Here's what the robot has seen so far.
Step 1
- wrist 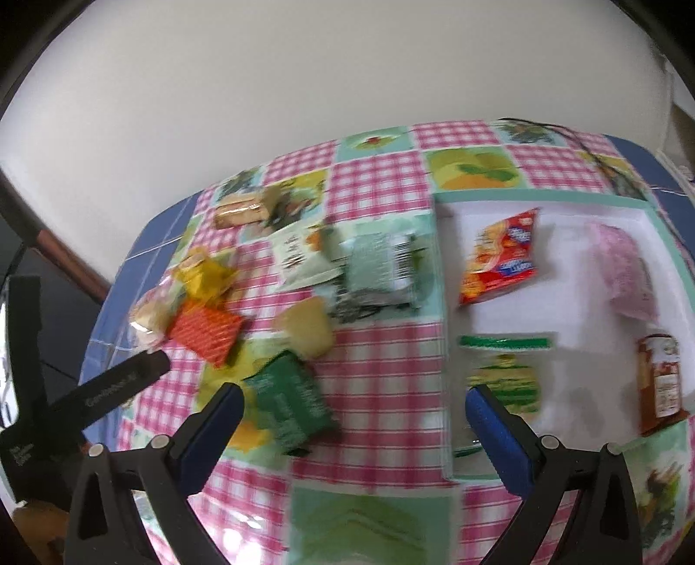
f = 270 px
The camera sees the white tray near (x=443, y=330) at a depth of 16 centimeters.
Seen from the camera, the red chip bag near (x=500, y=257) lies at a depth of 15 centimeters.
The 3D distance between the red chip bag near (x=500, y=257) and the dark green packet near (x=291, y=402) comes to 17 centimeters.
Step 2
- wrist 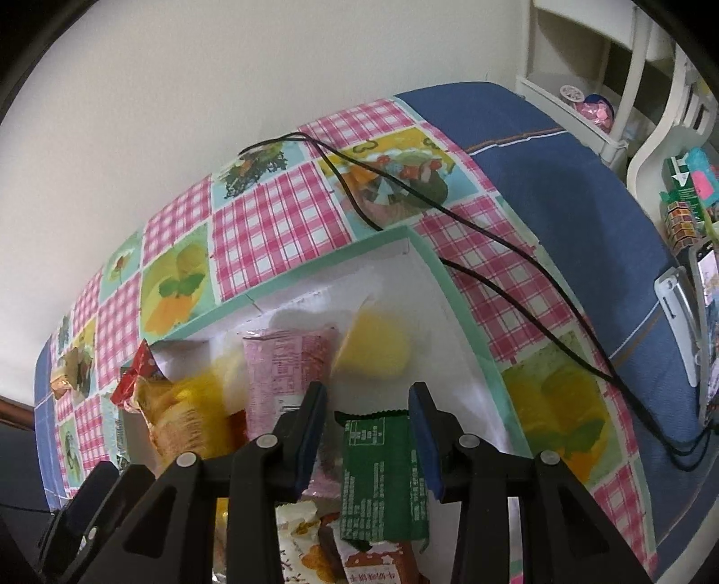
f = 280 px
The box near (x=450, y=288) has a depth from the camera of 15 centimeters.
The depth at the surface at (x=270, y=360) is 15 centimeters.
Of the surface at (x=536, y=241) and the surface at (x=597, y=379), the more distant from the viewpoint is the surface at (x=536, y=241).
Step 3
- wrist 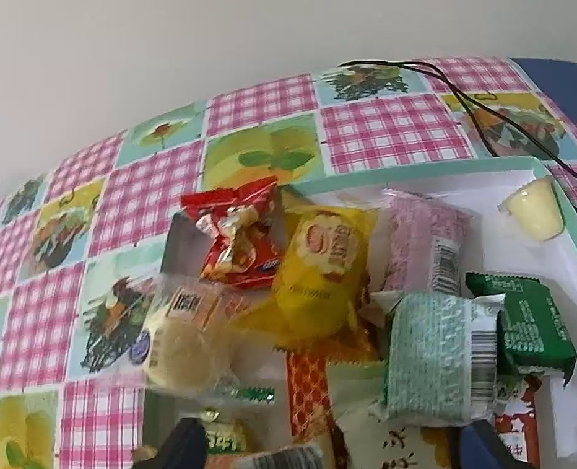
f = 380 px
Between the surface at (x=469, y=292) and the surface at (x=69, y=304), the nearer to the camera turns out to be the surface at (x=469, y=292).
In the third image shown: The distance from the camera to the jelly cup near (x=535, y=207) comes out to 22 centimeters.
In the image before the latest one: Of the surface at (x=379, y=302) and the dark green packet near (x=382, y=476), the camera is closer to the dark green packet near (x=382, y=476).
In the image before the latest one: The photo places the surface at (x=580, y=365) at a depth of 14 centimeters.
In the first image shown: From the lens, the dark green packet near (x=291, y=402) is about 17 centimeters away.
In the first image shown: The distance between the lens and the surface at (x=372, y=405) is 18 centimeters.
